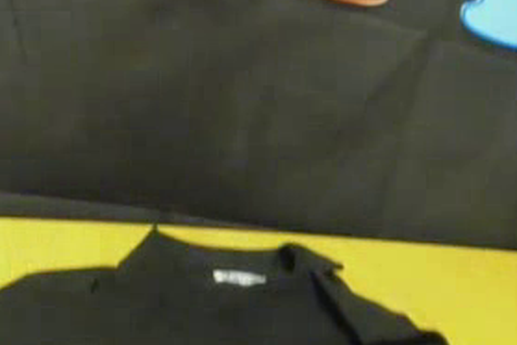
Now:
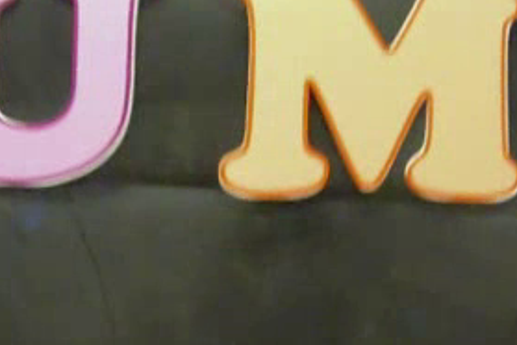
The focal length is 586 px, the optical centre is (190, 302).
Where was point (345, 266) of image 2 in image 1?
[229, 33]
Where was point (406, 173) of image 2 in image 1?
out of view
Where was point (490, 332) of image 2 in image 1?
[344, 109]
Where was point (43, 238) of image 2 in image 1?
out of view
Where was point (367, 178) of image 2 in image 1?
out of view
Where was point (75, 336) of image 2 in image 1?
out of view
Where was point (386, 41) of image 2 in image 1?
out of view
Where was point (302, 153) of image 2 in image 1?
out of view
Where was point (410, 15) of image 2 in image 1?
out of view
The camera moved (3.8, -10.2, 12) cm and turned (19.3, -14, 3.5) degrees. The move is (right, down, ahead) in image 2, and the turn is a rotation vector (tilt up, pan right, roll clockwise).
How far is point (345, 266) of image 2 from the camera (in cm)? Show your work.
Same point in image 1: (229, 33)
Lens distortion: too large to triangulate
Estimated depth ≈ 58.8 cm
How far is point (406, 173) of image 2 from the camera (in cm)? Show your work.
Same point in image 1: out of view, so can't triangulate
Estimated depth ≈ 56.0 cm
